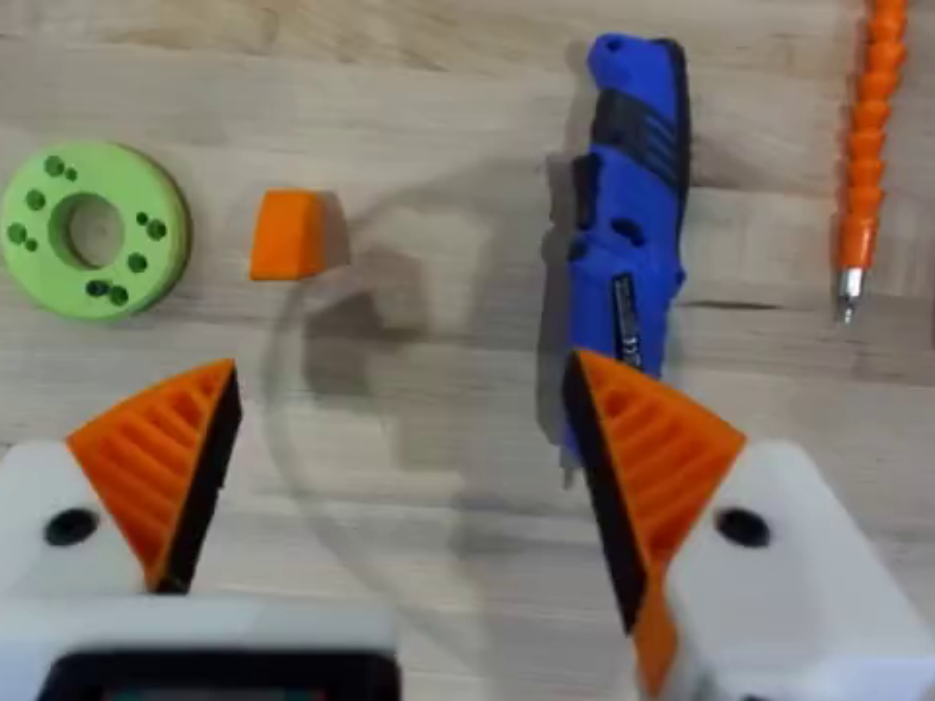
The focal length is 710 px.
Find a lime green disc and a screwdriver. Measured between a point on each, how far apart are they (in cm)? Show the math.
Lime green disc: at (76, 172), depth ~ 34.6 cm
Screwdriver: at (865, 187), depth ~ 34.6 cm
Difference in the image plane ~ 38.4 cm
Depth difference = 34.6 - 34.6 = 0.0 cm
Straight-line distance = sqrt(difference in the image plane**2 + depth difference**2) = sqrt(38.4**2 + 0.0**2) = 38.4 cm
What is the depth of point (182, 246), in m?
0.36
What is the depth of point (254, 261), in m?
0.28
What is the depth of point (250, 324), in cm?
37.3
